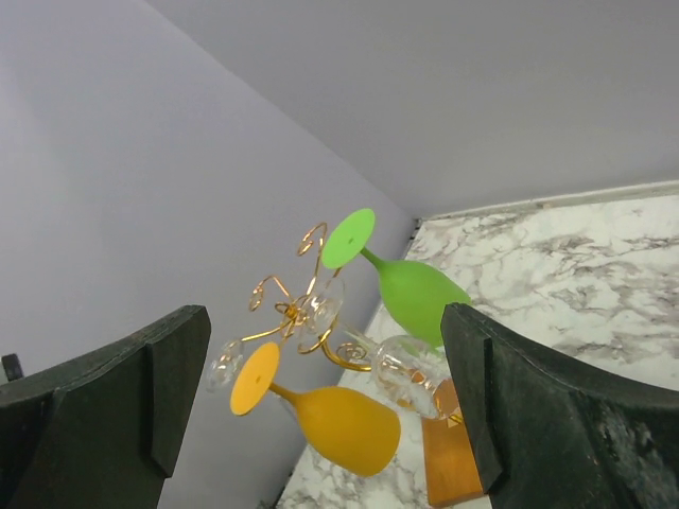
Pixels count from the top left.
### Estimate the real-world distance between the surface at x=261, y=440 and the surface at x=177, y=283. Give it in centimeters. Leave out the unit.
37.7

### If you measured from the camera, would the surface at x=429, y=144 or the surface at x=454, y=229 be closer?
surface at x=429, y=144

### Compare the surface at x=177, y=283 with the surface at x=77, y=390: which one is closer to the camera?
surface at x=77, y=390

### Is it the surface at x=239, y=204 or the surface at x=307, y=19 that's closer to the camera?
surface at x=307, y=19

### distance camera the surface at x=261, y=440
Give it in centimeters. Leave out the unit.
88.2

